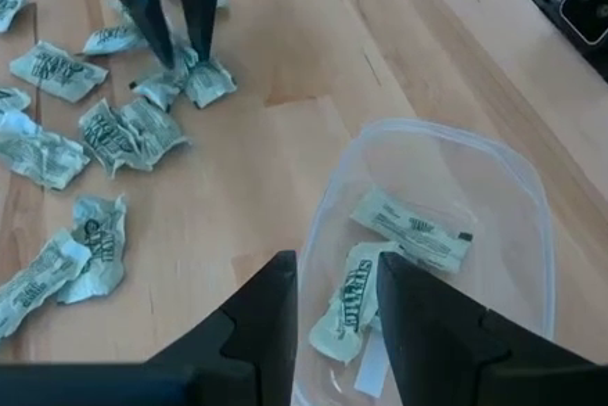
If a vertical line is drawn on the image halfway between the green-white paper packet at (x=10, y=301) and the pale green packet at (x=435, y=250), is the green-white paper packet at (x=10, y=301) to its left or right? left
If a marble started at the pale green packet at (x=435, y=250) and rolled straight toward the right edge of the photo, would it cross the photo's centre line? no
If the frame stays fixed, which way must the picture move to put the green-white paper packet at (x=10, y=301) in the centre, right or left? right
